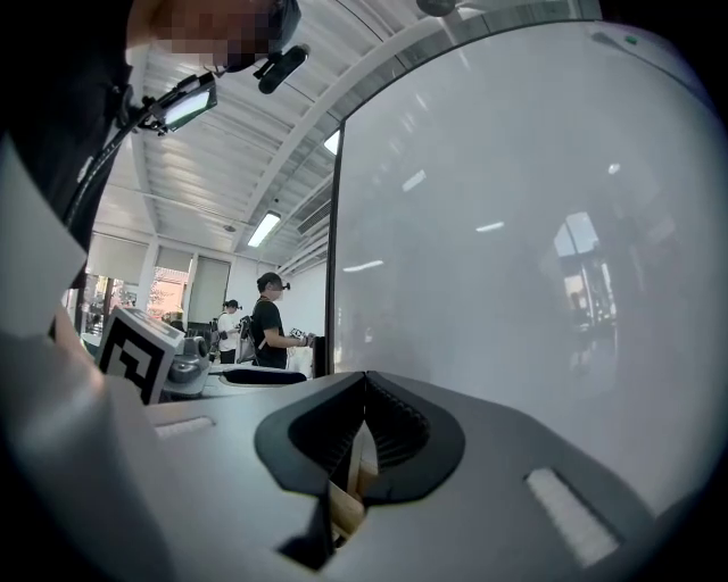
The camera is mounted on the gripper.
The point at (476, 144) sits 14 cm from the camera.
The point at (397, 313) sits 18 cm from the camera.
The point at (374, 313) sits 20 cm from the camera.
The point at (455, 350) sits 14 cm from the camera.
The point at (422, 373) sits 15 cm from the camera.
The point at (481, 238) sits 14 cm from the camera.
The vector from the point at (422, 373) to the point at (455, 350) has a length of 4 cm.
